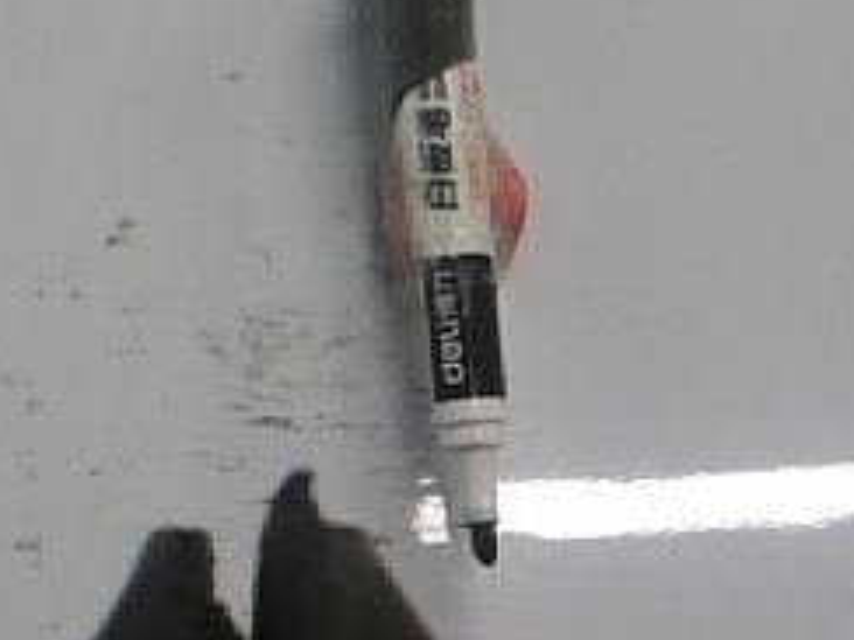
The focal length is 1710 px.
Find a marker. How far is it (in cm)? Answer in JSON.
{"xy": [453, 180], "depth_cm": 32.9}
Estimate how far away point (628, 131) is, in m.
0.356
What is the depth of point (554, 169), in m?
0.355
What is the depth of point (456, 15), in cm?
33.7
